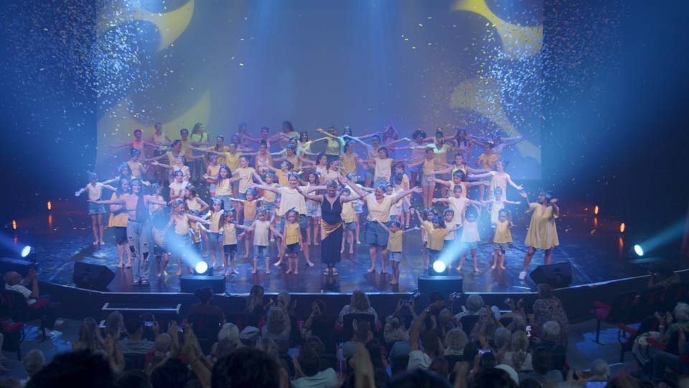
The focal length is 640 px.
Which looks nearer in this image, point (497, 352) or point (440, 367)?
point (440, 367)

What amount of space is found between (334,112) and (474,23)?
457 cm

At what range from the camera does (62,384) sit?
7.04 feet

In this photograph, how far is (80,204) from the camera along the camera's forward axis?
15.7 meters

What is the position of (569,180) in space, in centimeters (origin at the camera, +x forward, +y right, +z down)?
(1644, 579, -34)

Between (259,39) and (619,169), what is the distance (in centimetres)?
991

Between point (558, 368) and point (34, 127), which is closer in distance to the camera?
point (558, 368)

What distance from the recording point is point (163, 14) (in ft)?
57.2

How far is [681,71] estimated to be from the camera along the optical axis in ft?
39.9

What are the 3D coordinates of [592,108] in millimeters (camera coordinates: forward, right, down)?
(15367, 5969, -2065)

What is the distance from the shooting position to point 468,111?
1791 centimetres

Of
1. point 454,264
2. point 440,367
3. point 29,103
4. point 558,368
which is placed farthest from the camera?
point 29,103

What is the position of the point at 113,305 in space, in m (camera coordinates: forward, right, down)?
(9.84, -3.57, 1.72)

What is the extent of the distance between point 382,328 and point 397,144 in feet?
33.7

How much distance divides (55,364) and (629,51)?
14.0 meters

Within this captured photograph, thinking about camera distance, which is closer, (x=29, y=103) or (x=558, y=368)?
(x=558, y=368)

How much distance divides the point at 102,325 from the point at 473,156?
1203 cm

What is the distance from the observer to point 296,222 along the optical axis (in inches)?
417

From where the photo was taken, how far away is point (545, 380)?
5.21 meters

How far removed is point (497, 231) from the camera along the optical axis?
35.9 ft

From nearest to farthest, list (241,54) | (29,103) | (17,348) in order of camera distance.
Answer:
1. (17,348)
2. (29,103)
3. (241,54)

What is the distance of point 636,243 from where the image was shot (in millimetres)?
12914

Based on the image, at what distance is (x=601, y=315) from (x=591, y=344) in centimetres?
52
